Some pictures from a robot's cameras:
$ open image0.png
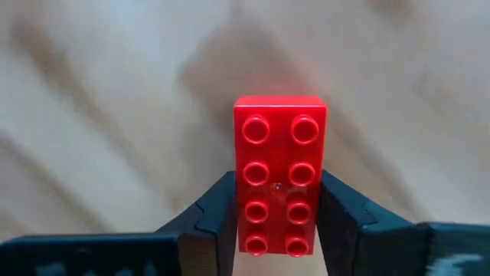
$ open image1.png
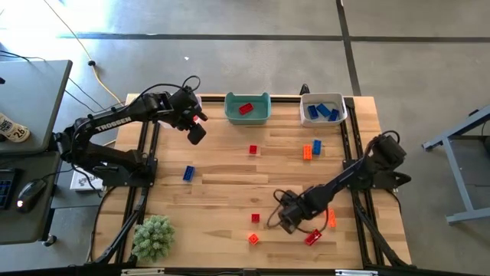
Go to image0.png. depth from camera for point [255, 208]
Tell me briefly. By my estimate, point [255, 208] is 3.5 inches from the camera.
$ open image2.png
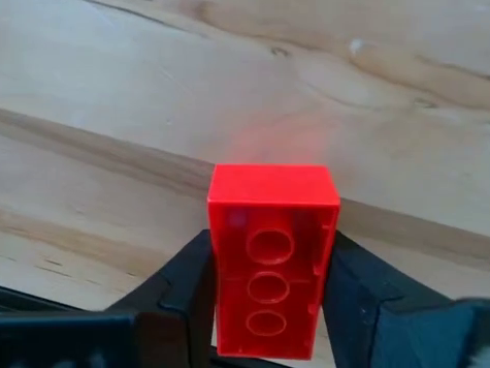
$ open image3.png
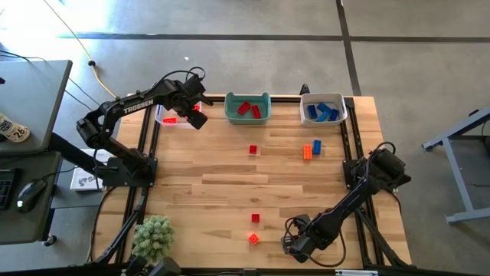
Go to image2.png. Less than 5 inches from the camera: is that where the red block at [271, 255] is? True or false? true
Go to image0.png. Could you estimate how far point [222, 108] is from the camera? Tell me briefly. Along the camera's viewing axis, point [222, 108] is 4.3 inches out.
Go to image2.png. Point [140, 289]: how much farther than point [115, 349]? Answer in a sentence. Behind point [115, 349], at a greater camera distance, sits point [140, 289], by 1.2 inches.
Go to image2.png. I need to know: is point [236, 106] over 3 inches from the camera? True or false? true
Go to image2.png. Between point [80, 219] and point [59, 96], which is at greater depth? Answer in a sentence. Comparing how far point [80, 219] and point [59, 96] are from the camera, the farther is point [80, 219].
